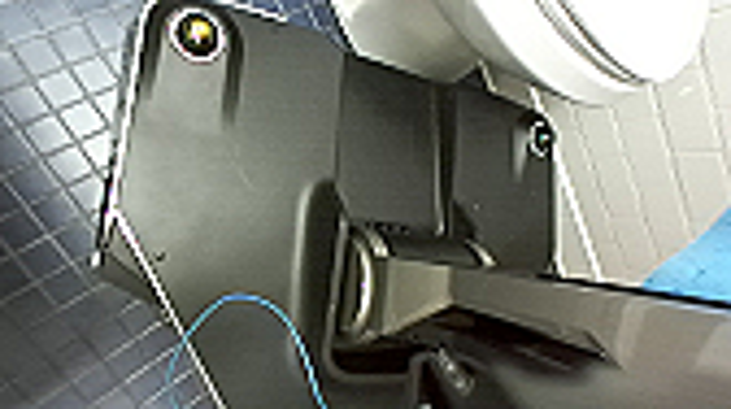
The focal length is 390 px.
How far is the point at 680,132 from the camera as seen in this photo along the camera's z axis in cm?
73.2

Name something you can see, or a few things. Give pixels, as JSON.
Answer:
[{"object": "thin blue cable", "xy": [241, 298]}]

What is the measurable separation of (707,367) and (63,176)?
0.749 m

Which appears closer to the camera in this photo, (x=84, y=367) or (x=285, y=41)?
(x=285, y=41)

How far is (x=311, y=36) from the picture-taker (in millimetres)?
481

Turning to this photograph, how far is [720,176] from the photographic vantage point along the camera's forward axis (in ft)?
2.354

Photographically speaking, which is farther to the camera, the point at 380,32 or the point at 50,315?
the point at 380,32

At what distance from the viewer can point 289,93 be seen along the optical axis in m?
0.461

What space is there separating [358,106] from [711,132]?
645mm

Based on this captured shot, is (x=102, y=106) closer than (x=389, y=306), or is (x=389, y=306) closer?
(x=389, y=306)

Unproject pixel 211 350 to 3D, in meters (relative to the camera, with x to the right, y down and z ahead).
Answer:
(-0.149, 0.135, 0.391)

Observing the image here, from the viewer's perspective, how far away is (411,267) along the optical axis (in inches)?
13.89

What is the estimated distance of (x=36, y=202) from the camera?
57.7 centimetres

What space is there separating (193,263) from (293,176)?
0.144 metres

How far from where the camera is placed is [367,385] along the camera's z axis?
0.474 metres

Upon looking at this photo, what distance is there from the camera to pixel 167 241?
0.384m

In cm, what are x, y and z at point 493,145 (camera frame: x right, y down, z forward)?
(21.3, -11.1, 61.6)

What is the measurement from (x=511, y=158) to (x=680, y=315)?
0.479 metres
